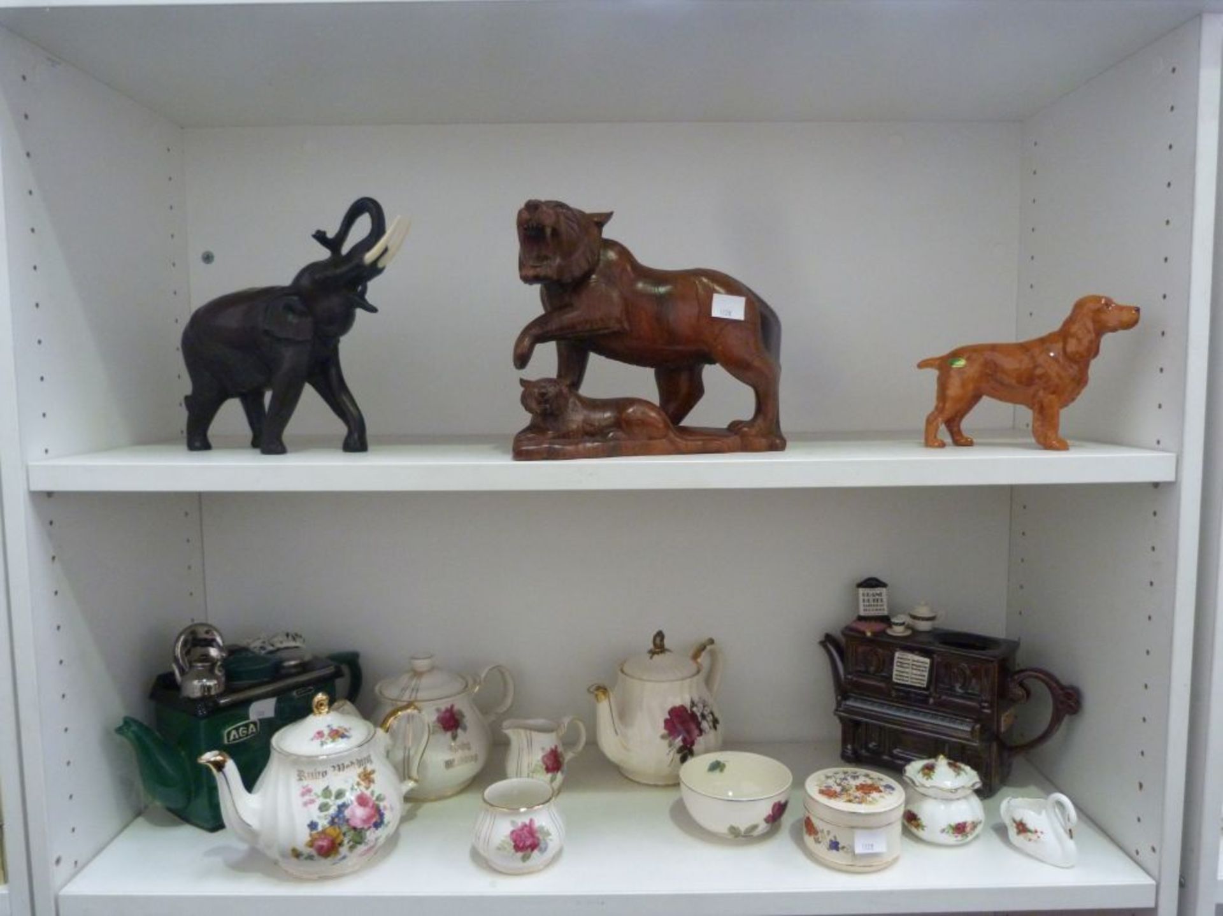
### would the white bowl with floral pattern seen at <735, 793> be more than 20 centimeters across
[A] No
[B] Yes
[A]

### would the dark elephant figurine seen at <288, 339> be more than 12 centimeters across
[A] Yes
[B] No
[A]

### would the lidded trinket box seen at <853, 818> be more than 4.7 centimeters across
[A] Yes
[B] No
[A]

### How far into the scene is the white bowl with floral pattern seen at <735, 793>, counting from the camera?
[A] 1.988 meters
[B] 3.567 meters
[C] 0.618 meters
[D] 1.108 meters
[D]

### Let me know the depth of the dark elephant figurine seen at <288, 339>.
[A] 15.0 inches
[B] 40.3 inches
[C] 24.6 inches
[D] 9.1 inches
[B]

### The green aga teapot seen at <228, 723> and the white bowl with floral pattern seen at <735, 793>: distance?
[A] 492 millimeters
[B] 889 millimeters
[A]

